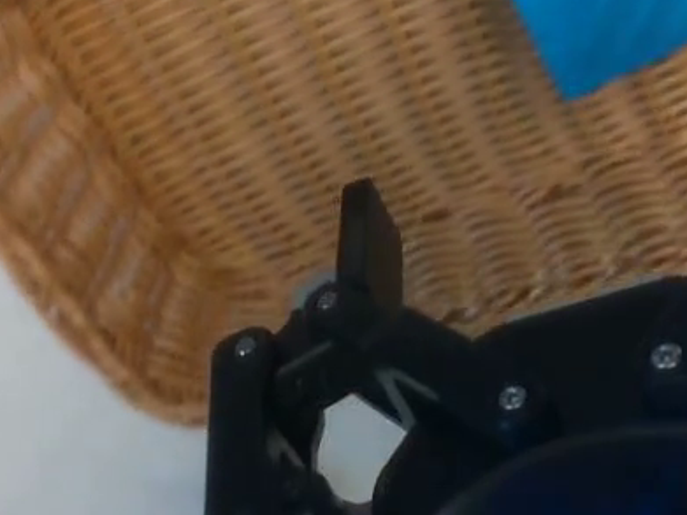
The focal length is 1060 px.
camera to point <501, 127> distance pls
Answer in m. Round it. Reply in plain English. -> It's roughly 0.37 metres from the lens.
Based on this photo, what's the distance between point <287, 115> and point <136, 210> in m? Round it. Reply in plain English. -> They're about 0.07 metres apart.
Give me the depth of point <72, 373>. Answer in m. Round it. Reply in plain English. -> Point <72, 373> sits about 0.47 metres away.
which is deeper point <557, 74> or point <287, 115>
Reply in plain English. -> Point <287, 115> sits farther back.
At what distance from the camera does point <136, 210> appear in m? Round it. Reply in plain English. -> Estimated at 0.40 metres.
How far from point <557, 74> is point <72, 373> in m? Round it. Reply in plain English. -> Around 0.26 metres, point to point.
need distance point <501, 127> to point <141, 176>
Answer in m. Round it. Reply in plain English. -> Roughly 0.13 metres.
